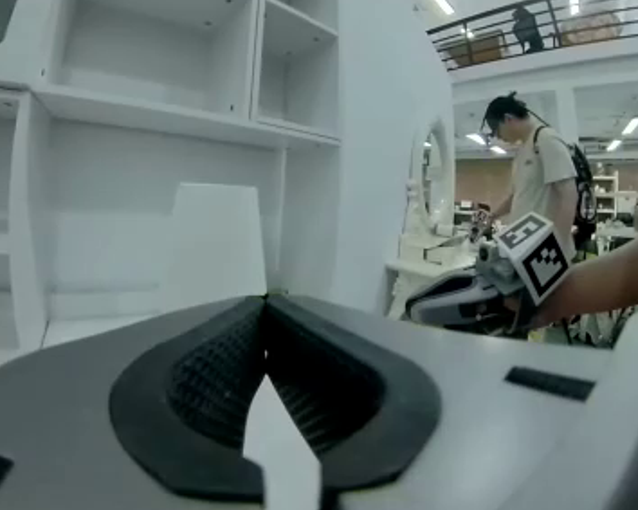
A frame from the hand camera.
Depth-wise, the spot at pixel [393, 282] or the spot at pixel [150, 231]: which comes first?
the spot at pixel [150, 231]
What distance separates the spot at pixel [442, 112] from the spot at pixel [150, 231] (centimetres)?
about 198.5 centimeters
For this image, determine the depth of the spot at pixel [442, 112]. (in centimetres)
about 173.9 centimeters
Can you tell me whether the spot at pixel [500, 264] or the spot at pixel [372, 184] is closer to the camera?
the spot at pixel [500, 264]
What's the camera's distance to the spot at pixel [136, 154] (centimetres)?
about 54.3 centimeters
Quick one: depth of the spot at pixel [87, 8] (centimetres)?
about 31.5 centimeters
